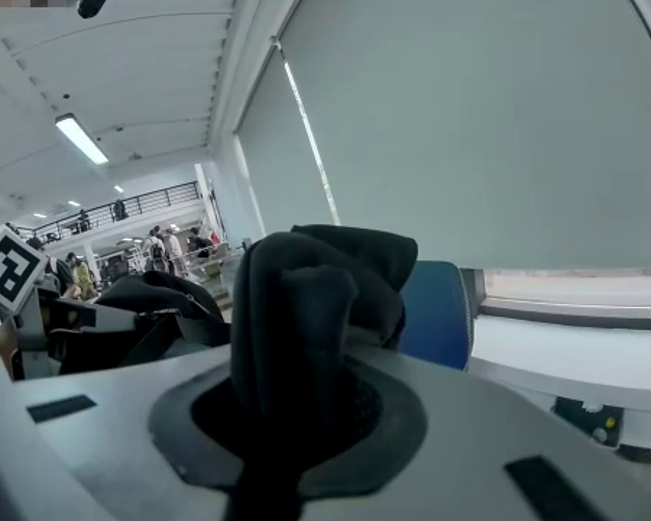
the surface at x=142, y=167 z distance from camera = 266 cm
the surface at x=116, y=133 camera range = 172 cm
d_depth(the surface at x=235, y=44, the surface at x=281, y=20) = 19 cm
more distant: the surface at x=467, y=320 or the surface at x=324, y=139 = the surface at x=324, y=139
